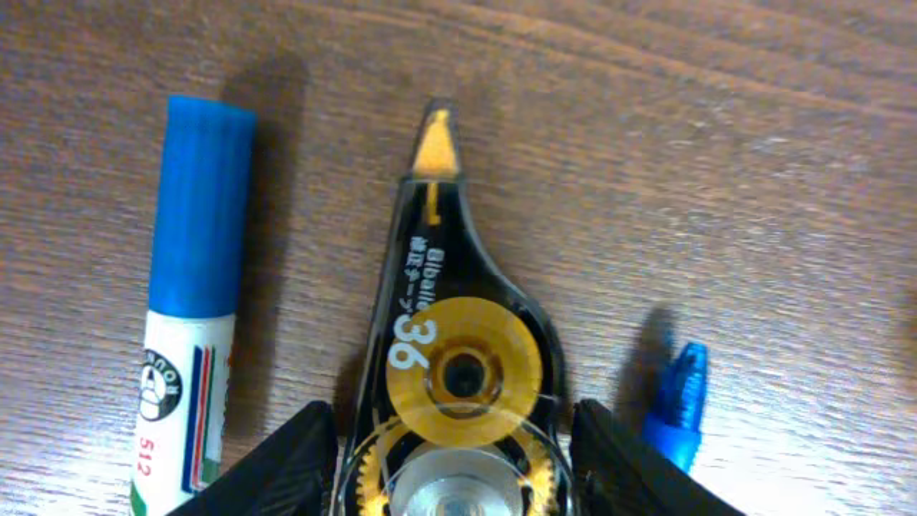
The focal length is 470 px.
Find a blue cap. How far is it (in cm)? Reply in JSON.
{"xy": [195, 274], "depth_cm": 8.3}
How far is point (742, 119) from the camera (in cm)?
9.6
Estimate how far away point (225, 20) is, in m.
0.092
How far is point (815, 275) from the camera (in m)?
0.100
